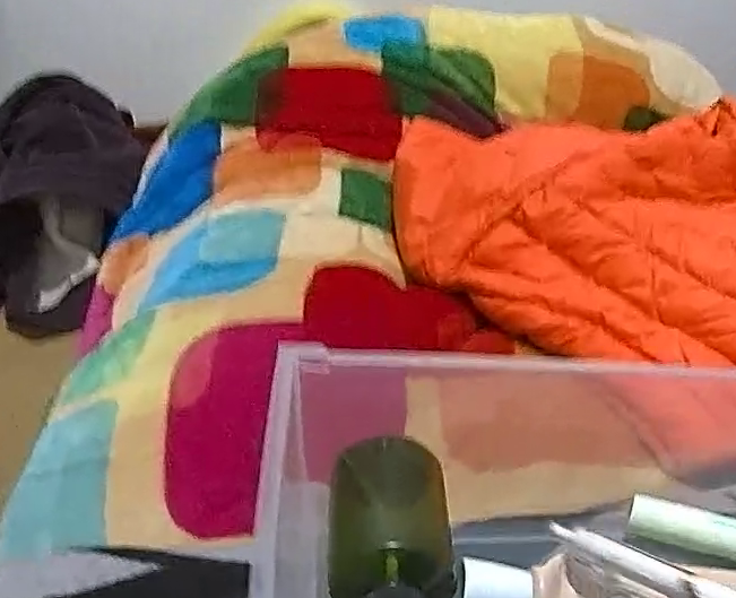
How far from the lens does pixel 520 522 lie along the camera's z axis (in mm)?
259

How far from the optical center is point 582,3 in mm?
1563

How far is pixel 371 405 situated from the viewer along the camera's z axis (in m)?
0.234

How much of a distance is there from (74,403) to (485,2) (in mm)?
1421

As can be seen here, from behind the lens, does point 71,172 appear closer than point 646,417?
No

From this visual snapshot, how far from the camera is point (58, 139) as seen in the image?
82.0cm

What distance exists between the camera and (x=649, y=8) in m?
1.559

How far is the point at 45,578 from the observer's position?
0.760 ft

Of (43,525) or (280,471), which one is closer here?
(280,471)

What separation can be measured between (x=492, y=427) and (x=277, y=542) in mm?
105

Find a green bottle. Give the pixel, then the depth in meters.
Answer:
(388, 523), 0.206 meters

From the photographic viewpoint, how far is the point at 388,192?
694mm

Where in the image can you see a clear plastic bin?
[297,456]

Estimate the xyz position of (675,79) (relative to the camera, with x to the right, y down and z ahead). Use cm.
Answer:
(38.5, -31.3, 84.1)

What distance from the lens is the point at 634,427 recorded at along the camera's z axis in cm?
24.0

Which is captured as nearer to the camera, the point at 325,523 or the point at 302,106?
the point at 325,523

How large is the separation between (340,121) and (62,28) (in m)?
1.191

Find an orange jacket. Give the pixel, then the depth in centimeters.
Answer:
(659,241), 52.0 centimeters

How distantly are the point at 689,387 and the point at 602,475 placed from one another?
50mm

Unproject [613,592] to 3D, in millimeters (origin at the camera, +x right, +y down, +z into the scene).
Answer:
(81, 99, 209)
